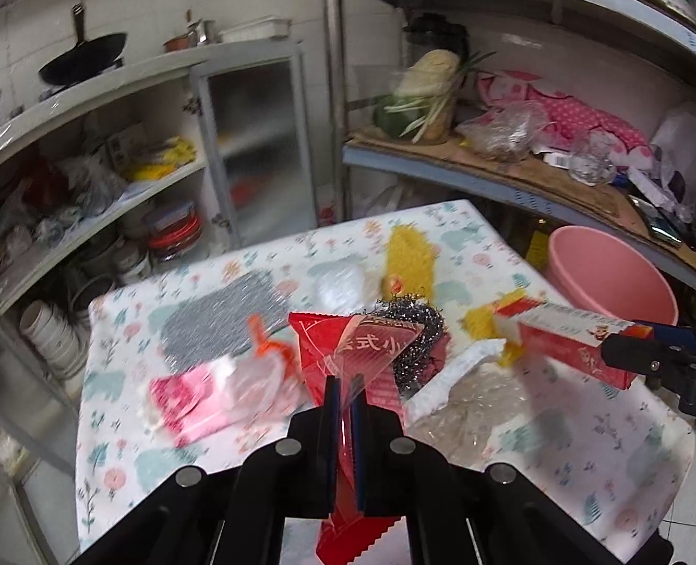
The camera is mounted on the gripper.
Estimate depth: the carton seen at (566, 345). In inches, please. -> 6.5 in
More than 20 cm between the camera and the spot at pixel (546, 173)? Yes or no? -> Yes
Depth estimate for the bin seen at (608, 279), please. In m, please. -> 0.397 m
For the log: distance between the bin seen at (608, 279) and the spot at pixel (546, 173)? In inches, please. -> 8.5 in
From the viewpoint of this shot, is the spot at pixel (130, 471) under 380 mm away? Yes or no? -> Yes
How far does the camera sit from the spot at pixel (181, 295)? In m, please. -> 0.318 m
